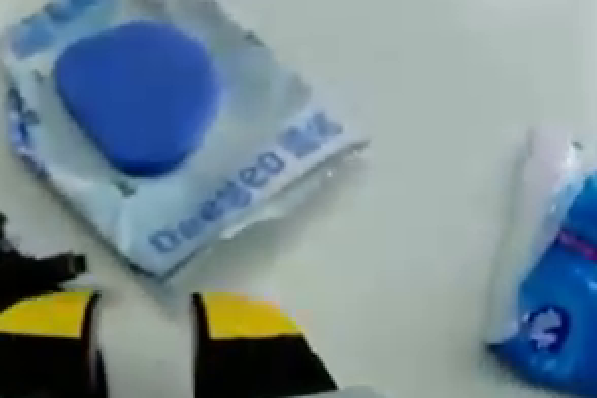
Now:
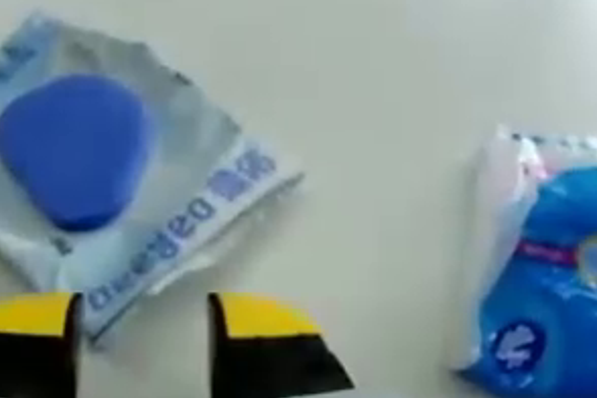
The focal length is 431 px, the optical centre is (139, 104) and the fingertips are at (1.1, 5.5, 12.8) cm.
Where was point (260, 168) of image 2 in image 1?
[328, 130]
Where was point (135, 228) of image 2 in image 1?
[202, 176]
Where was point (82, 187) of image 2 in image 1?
[147, 133]
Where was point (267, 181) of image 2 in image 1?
[334, 143]
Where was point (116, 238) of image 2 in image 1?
[183, 185]
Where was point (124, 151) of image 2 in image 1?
[192, 101]
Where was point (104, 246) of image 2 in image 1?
[170, 192]
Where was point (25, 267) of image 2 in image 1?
[84, 206]
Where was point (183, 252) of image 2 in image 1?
[255, 202]
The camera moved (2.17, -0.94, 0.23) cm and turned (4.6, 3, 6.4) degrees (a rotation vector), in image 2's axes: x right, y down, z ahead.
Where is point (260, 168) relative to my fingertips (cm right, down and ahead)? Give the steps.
In image 1: (328, 130)
Lens distortion: too large to triangulate
Estimated depth ≈ 16.1 cm
Right of the camera ≈ 4.7 cm
Down from the camera ≈ 2.5 cm
Offset = (right, down, depth) - fingertips = (4.7, 2.5, 16.1) - (1.1, 5.5, 12.8) = (3.6, -3.0, 3.3) cm
If I closed now, would that point be between the fingertips? no
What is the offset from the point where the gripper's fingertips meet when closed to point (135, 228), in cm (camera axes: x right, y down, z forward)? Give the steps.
In image 1: (202, 176)
Lens distortion: small
With the camera's turn undone = (202, 176) rotated by (-4.6, -3, -6.4) degrees = (190, 205)
Parallax in x = 190 - 135 = 55 px
Pixels from centre = 190 - 139 = 51 px
Depth = (focal length · move right - pixels from centre · move ahead) / parallax = (431 · 2.17 - 51 · 0.23) / 55 = (935.27 - 11.73) / 55 = 923.54 / 55 = 16.8 cm
Right of the camera ≈ -0.2 cm
Down from the camera ≈ 5.0 cm
Offset = (right, down, depth) - fingertips = (-0.2, 5.0, 16.8) - (1.1, 5.5, 12.8) = (-1.3, -0.5, 4.0) cm
If I closed now, would that point be between the fingertips? no
